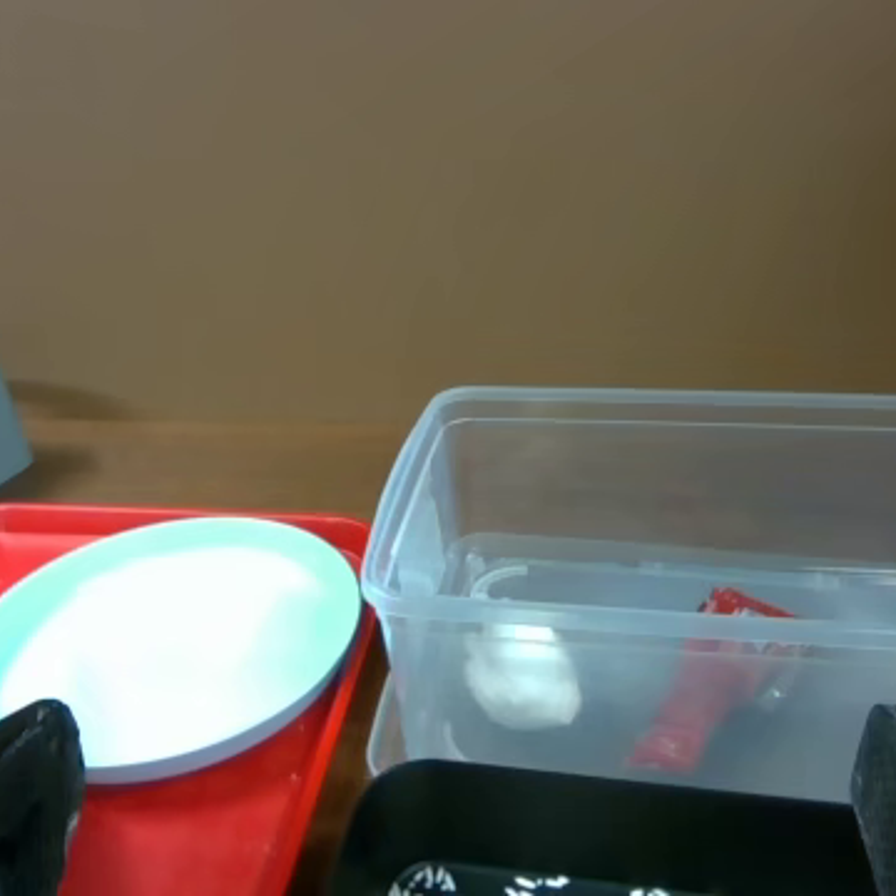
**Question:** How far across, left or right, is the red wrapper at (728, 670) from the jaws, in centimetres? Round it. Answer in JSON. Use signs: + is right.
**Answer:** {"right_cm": 8}

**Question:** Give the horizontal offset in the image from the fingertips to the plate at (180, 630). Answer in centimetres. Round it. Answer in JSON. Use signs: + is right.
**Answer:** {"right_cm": -14}

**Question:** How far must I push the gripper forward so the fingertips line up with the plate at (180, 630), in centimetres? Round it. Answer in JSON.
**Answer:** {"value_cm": 25}

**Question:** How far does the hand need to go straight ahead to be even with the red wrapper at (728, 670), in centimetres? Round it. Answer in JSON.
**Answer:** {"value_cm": 13}

